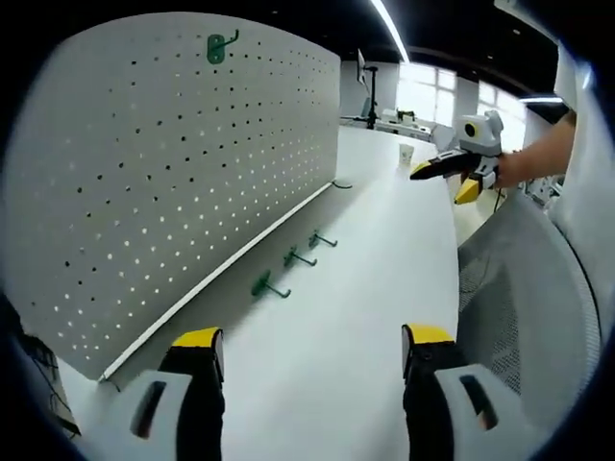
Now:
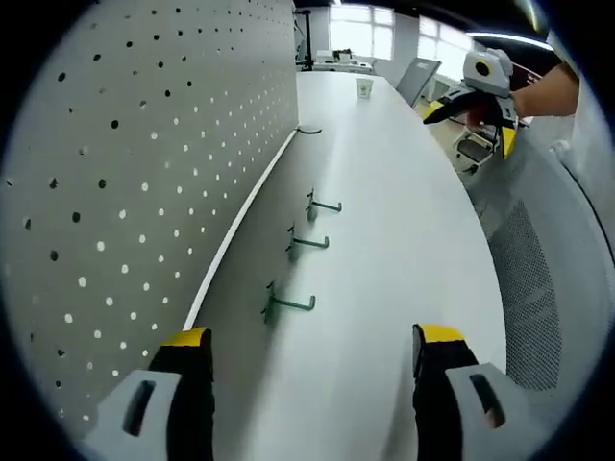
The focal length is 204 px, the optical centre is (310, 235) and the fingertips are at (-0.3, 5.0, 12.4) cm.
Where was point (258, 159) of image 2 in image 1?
[283, 203]
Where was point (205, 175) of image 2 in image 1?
[235, 204]
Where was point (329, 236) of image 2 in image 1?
[318, 259]
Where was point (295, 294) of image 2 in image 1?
[279, 285]
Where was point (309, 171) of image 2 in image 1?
[326, 216]
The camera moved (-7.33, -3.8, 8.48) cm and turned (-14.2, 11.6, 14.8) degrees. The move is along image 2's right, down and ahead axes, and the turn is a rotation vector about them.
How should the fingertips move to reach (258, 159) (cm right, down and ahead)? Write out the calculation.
In image 1: (283, 203)
Lens distortion: too large to triangulate
Estimated depth ≈ 27.4 cm
Right of the camera ≈ -7.5 cm
Down from the camera ≈ -10.9 cm
From the fingertips = (right, down, depth) − fingertips = (-7.5, -10.9, 27.4) − (-0.3, 5.0, 12.4) = (-7.2, -15.9, 15.0) cm
Is that point where the fingertips would close? no
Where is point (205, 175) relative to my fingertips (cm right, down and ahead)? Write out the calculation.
In image 1: (235, 204)
Lens distortion: too large to triangulate
Estimated depth ≈ 16.8 cm
Right of the camera ≈ -10.0 cm
Down from the camera ≈ -5.7 cm
From the fingertips = (right, down, depth) − fingertips = (-10.0, -5.7, 16.8) − (-0.3, 5.0, 12.4) = (-9.7, -10.7, 4.4) cm
Is that point where the fingertips would close? no
